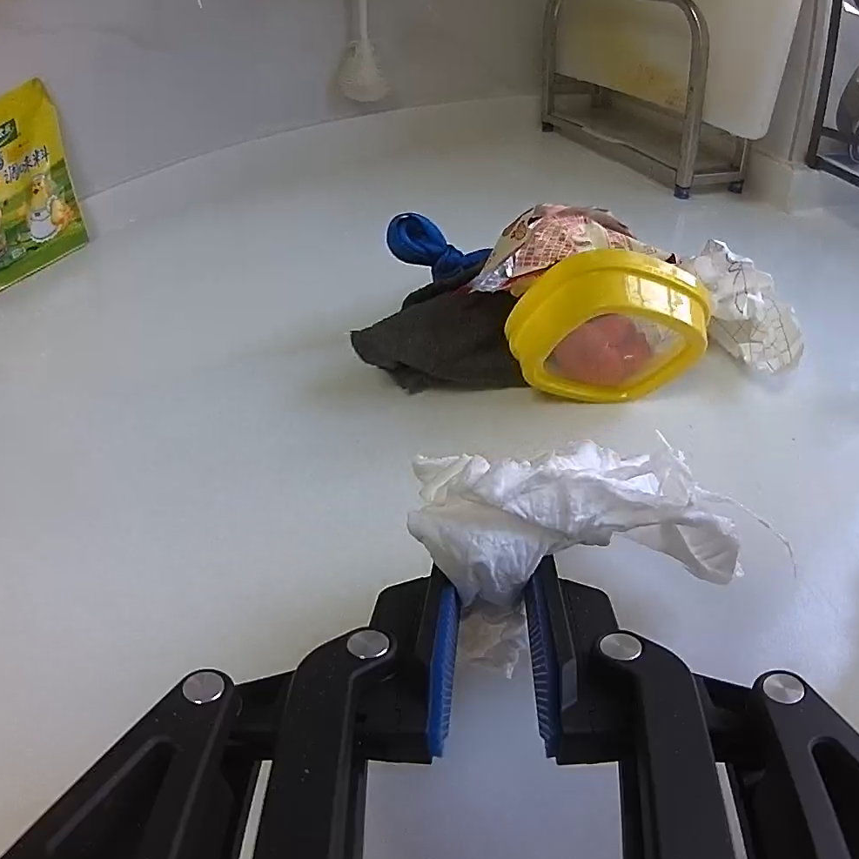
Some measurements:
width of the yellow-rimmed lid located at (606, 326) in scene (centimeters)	7
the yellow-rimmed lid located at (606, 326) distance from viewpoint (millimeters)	184
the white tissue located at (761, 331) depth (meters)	0.22
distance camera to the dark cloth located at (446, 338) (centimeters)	21
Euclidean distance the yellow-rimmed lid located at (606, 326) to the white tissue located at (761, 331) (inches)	4
